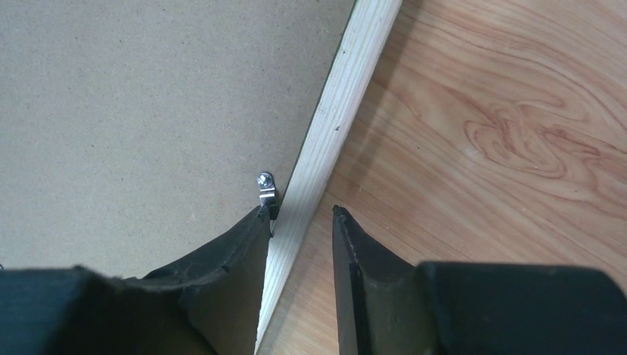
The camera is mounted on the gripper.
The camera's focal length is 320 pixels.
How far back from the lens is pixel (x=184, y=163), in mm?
157 mm
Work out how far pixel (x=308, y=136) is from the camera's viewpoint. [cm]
13.5 cm
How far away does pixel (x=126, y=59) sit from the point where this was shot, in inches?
5.7 in
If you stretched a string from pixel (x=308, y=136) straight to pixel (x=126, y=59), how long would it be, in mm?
93 mm
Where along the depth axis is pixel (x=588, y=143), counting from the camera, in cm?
12.7 cm
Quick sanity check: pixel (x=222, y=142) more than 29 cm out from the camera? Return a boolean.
false
